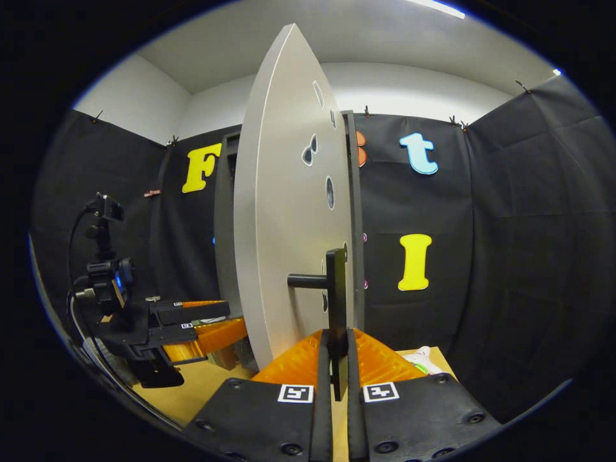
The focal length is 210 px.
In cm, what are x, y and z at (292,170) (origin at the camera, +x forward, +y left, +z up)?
(15.7, 1.3, 5.5)

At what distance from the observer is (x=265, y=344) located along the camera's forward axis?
105 millimetres

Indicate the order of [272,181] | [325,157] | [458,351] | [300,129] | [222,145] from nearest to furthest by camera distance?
[272,181], [300,129], [325,157], [222,145], [458,351]

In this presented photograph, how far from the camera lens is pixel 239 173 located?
0.115m

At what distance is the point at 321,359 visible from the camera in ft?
0.301

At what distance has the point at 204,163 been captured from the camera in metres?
1.062

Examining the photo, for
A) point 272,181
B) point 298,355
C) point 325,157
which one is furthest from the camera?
point 325,157

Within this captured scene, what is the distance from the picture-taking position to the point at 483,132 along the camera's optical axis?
66.9 cm

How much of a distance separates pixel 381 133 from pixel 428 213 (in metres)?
0.539

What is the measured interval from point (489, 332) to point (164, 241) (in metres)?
1.905

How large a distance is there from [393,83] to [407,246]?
1.266 m

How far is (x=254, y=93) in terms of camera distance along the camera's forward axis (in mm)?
119

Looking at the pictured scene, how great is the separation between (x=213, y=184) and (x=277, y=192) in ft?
3.551

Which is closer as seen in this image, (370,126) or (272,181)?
(272,181)

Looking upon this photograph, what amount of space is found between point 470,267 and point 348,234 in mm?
924

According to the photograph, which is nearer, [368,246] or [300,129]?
[300,129]

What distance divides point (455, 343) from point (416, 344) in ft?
0.906

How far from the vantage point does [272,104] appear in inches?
4.87

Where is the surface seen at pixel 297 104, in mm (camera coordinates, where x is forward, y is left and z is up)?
(170, 15, 144)

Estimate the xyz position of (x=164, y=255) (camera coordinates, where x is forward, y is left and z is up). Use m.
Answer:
(1.060, 0.913, -0.165)

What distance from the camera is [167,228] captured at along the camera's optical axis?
1.068m

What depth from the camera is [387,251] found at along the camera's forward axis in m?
0.904

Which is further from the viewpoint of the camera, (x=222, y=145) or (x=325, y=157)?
(x=222, y=145)
